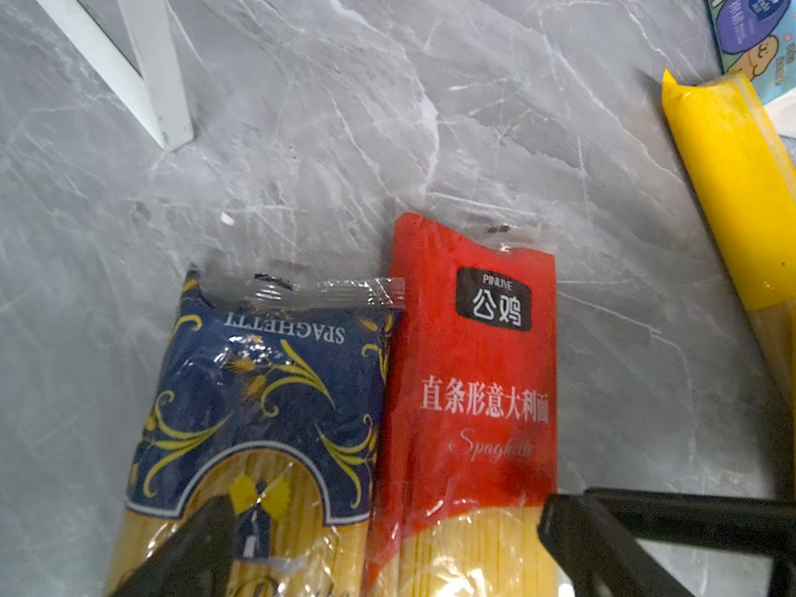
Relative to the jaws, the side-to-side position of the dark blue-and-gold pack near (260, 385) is 2 inches left.
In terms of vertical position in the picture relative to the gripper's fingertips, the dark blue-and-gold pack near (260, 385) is further up.
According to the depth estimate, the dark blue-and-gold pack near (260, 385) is 5 inches from the camera.
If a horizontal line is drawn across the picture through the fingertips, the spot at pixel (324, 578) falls below it.
